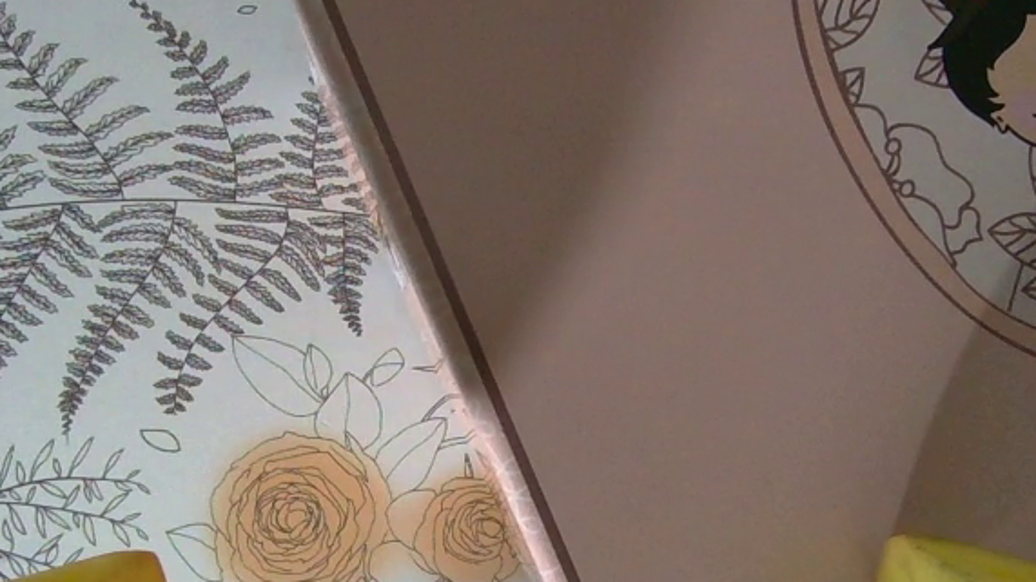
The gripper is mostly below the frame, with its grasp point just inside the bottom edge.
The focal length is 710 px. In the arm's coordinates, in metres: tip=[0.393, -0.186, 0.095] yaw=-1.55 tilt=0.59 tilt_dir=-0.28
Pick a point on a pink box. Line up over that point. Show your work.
Pink box: at (699, 249)
Where the gripper would land: (520, 580)
Error right in the image ≈ 0.024 m
Error up in the image ≈ 0.045 m
Image right, in the arm's axes = (cos(yaw), sin(yaw)) = (cos(-1.55), sin(-1.55)) = (0.021, -1.000)
Image up, in the arm's axes = (-sin(yaw), cos(yaw)) = (1.000, 0.021)
Move = error right · image right + error up · image up = 0.024 · (0.021, -1.000) + 0.045 · (1.000, 0.021) = (0.046, -0.023) m
New position = tip + move = (0.393, -0.186) + (0.046, -0.023) = (0.439, -0.209) m
Length of the move = √(0.046² + (-0.023)²) = 0.051 m
Lined up already (within 0.02 m)? 0.051 ≥ 0.02, so no
